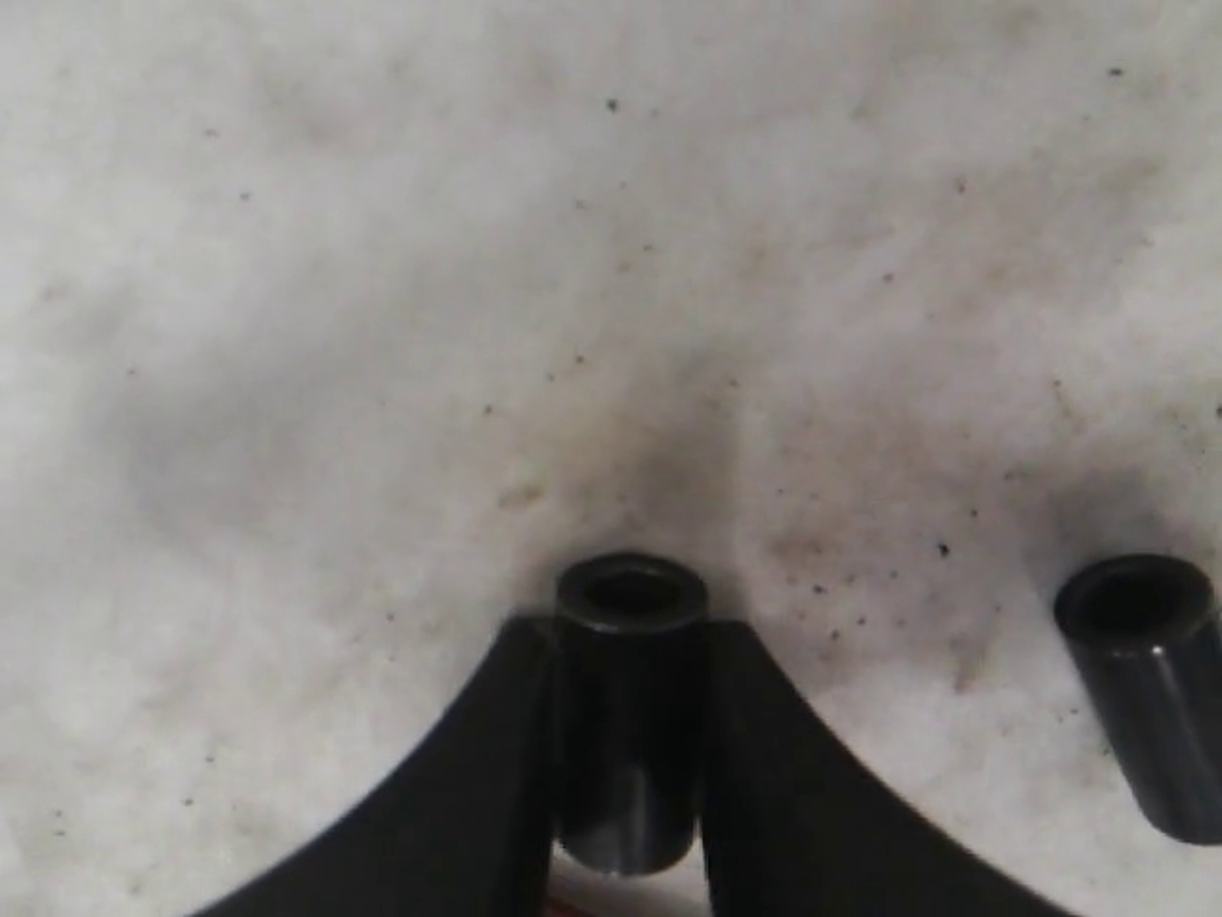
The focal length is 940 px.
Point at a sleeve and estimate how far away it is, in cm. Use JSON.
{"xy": [632, 719], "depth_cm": 10.3}
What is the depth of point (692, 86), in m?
0.099
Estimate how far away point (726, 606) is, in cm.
12.0
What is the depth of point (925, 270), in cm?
10.8
